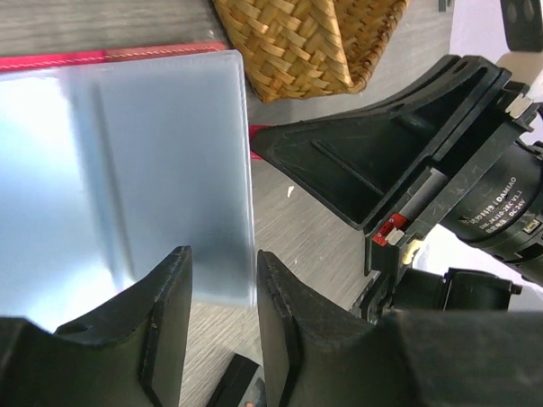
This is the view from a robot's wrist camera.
Does the spot at (221,93) lie beyond 30 cm of the camera? (Y/N)
Answer: N.
How long would a straight line from the spot at (221,93) to the spot at (217,201) be? Use a full sentence.
Answer: The spot at (217,201) lies at a distance from the spot at (221,93) of about 4.1 cm.
Please identify which of the spot at (217,201) and the spot at (375,163) is nearest the camera. Use a full sentence.
Answer: Of the spot at (217,201) and the spot at (375,163), the lower depth value goes to the spot at (217,201).
Which is nearest the camera out of the spot at (154,254) and the spot at (37,280)? Use a full sentence.
Answer: For the spot at (154,254) versus the spot at (37,280), closer to the camera is the spot at (37,280).
How far off is the spot at (412,186) from whoever took this picture? Use a full sentence.
Answer: Measured from the camera, the spot at (412,186) is 20.6 cm away.
does the spot at (192,107) sit further than 30 cm away from the lens
(Y/N)
Answer: N.
how far is the spot at (412,186) from the spot at (37,280) in real life
Use a full sentence.
Answer: The segment joining the spot at (37,280) and the spot at (412,186) has a length of 17.7 cm.
